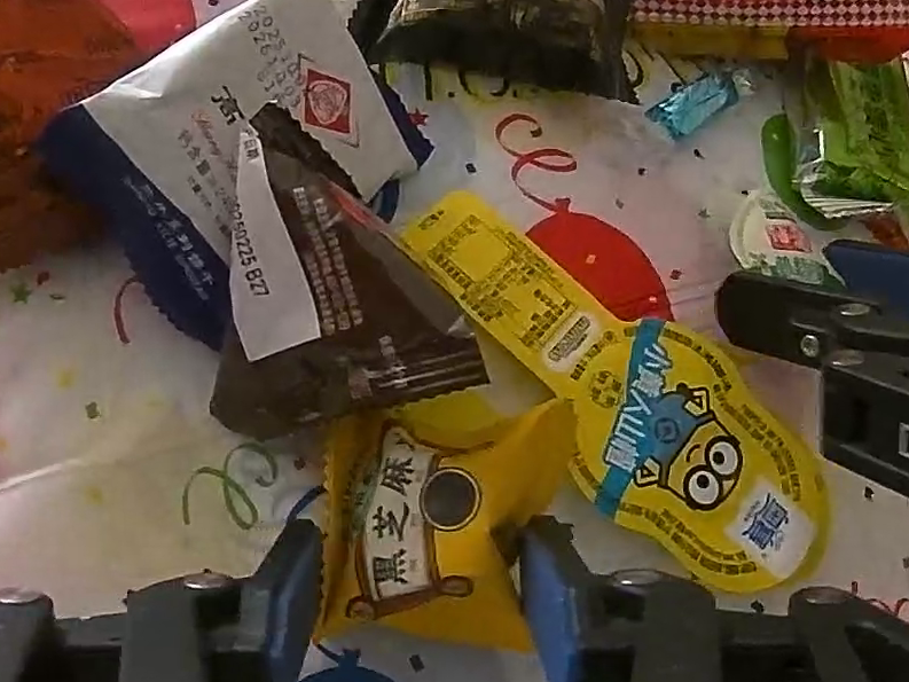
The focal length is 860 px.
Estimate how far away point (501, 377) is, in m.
0.191
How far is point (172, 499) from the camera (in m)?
0.171
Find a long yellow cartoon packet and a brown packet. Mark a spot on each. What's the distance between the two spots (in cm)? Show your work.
Long yellow cartoon packet: pixel (681, 459), depth ≈ 18.8 cm
Brown packet: pixel (337, 323), depth ≈ 15.7 cm
Offset across the image ≈ 8.0 cm
Depth offset = 18.8 − 15.7 = 3.1 cm
Straight-line distance = √(offset across the image² + depth offset²) = √(8.0² + 3.1²) = 8.6 cm
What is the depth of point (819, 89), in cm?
23.9
